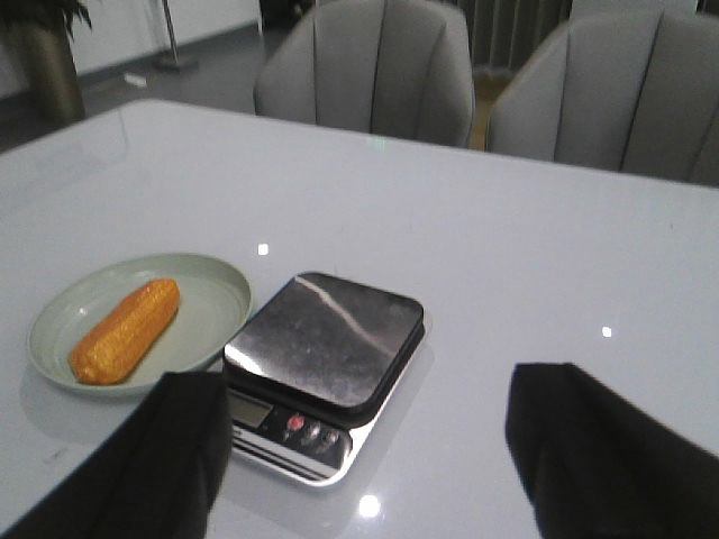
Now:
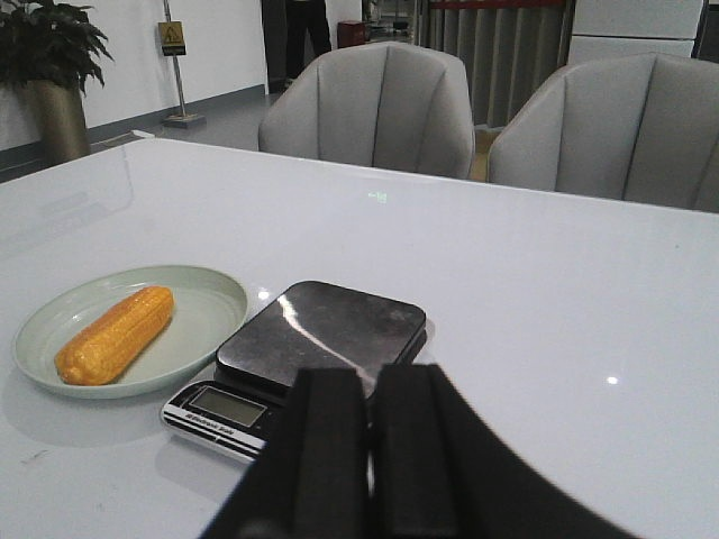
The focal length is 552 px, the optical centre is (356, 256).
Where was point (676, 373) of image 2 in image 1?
[662, 363]
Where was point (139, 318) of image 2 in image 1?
[147, 314]
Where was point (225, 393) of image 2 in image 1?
[233, 392]
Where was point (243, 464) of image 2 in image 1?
[250, 464]
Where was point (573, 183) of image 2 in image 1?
[573, 149]
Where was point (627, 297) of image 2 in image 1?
[619, 281]
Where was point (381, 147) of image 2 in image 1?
[379, 107]
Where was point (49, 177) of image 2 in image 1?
[45, 148]
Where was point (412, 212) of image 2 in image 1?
[411, 187]
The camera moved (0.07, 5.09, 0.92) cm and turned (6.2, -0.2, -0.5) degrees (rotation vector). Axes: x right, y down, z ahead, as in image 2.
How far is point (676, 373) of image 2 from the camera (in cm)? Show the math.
Same point in image 1: (662, 363)
Lens distortion: small
Corrected for the turn = (662, 363) rotated by (-6.2, 0.2, 0.5) degrees = (672, 430)
Parallax in y = 430 - 373 = 57 px
Pixels from centre = 430 - 256 = 174 px
Depth = (focal length * move down - pixels from centre * move ahead) / parallax = (552 * 5.09 - 174 * 0.92) / 57 = (2809.68 - 160.08) / 57 = 2649.6 / 57 = 46.5 cm
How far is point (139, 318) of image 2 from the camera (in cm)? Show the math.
Same point in image 1: (147, 314)
Lens distortion: small
Corrected for the turn = (147, 314) rotated by (-6.2, 0.2, 0.5) degrees = (145, 373)
Parallax in y = 373 - 318 = 55 px
Pixels from centre = 373 - 256 = 117 px
Depth = (focal length * move down - pixels from centre * move ahead) / parallax = (552 * 5.09 - 117 * 0.92) / 55 = (2809.68 - 107.64) / 55 = 2702.04 / 55 = 49.1 cm
